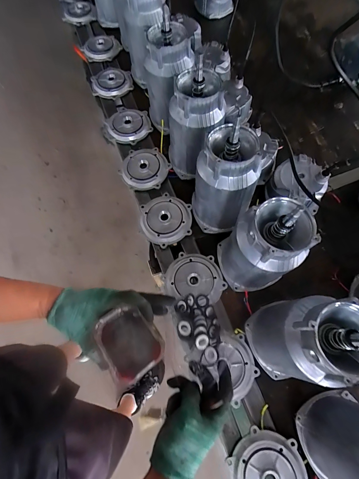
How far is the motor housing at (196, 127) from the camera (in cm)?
55.0
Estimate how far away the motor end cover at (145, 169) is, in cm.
64.0
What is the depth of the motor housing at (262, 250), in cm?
44.5
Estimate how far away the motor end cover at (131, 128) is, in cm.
70.2
